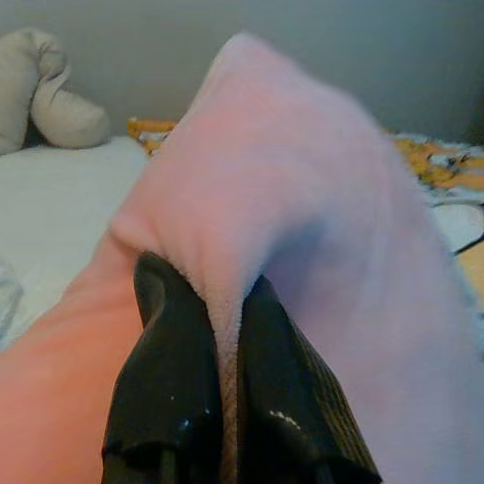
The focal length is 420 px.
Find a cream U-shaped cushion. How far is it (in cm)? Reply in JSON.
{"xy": [14, 97], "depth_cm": 104.3}
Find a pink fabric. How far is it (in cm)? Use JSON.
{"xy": [299, 204], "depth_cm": 10.4}
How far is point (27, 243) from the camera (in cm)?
59.8
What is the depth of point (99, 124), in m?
1.106
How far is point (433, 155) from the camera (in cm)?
93.5
